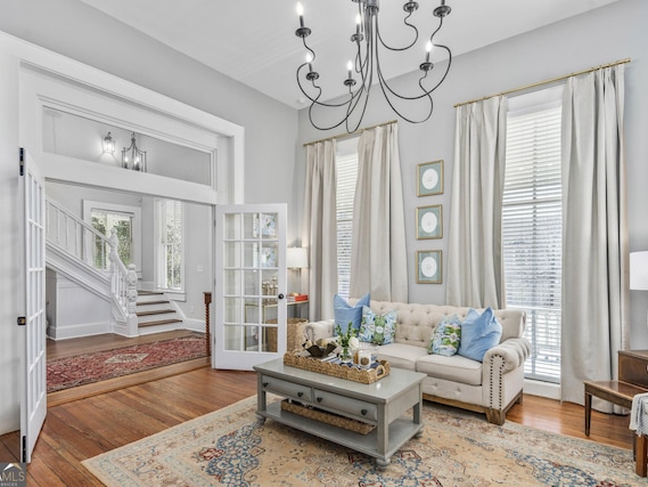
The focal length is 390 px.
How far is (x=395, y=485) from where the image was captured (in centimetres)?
228

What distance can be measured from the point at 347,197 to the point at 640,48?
3.29 metres

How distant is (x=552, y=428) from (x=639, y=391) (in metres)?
0.66

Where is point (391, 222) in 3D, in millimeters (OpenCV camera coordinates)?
(816, -250, 4815)

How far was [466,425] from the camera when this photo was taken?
310 cm

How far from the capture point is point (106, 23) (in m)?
3.64

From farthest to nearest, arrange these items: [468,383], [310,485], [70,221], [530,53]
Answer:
[70,221] > [530,53] > [468,383] > [310,485]

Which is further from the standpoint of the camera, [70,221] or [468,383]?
[70,221]

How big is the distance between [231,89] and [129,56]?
1.31 m

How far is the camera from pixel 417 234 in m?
4.63

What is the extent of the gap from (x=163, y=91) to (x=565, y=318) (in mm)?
4550

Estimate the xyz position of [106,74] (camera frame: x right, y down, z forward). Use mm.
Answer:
(-2005, -1551, 3588)

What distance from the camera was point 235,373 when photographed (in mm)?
4550

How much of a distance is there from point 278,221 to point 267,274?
65 centimetres

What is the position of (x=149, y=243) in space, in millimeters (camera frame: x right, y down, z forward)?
(-3827, 0, 8562)

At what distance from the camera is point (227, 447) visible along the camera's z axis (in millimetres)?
2721

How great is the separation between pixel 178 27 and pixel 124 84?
0.78 meters

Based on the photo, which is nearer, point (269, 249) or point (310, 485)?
point (310, 485)

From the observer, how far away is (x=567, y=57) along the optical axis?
3746mm

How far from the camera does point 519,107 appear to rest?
4046 millimetres

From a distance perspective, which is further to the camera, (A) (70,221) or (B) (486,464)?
(A) (70,221)

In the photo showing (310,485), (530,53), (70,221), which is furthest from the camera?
(70,221)

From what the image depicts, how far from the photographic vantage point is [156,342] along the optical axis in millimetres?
6067
